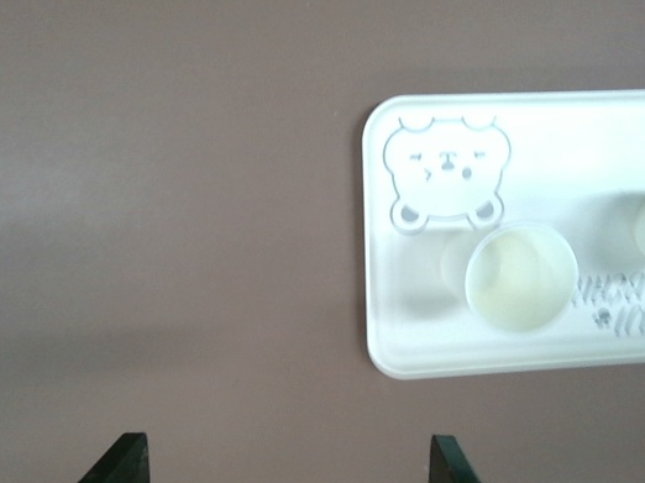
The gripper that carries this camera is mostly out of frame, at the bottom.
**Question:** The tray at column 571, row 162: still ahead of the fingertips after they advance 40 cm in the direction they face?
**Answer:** No.

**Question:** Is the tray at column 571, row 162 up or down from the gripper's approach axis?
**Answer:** Up.

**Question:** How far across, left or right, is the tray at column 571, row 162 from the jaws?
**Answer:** Right: 0.215 m.

